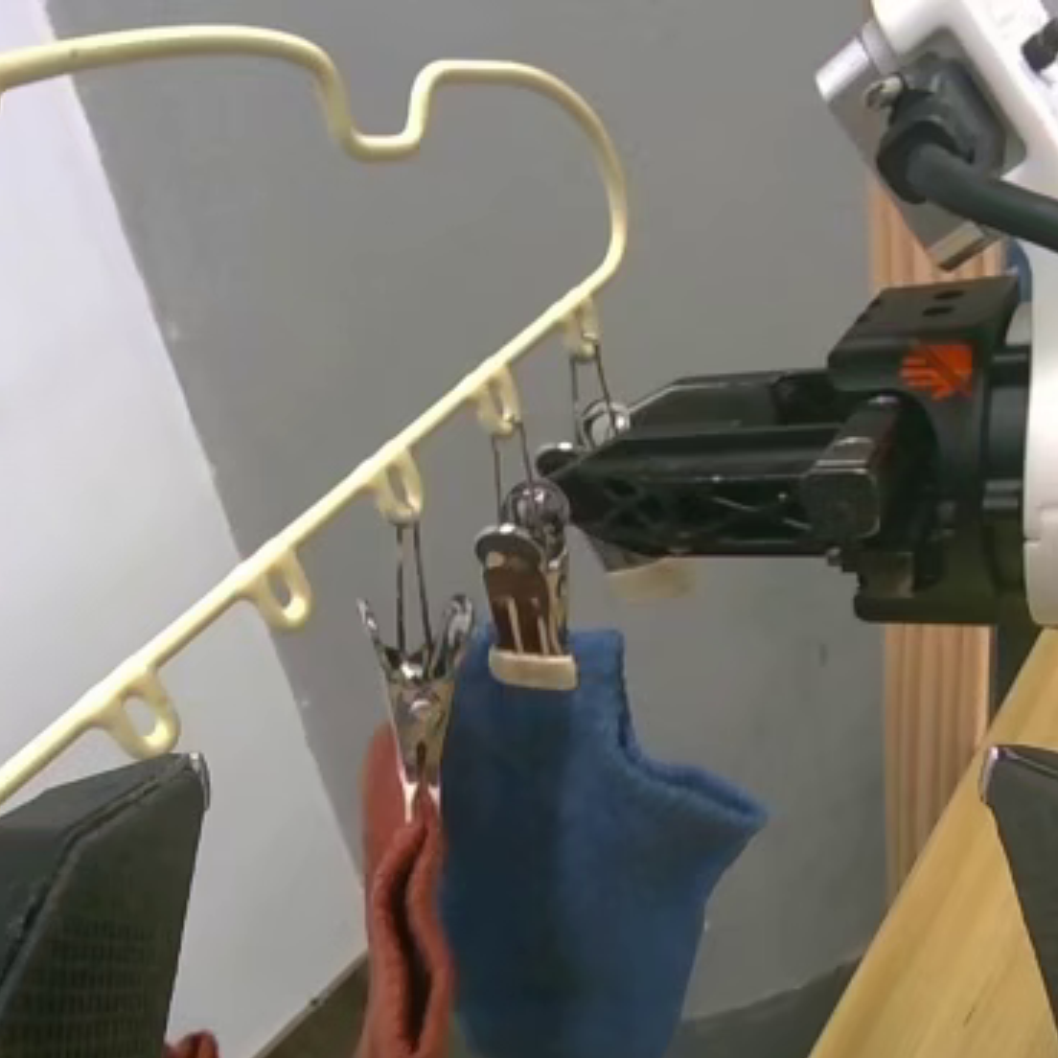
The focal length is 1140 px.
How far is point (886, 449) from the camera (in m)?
0.192
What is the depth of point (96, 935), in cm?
7.7
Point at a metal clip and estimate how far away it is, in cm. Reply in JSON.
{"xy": [521, 553], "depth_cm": 22.4}
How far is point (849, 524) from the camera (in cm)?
19.1
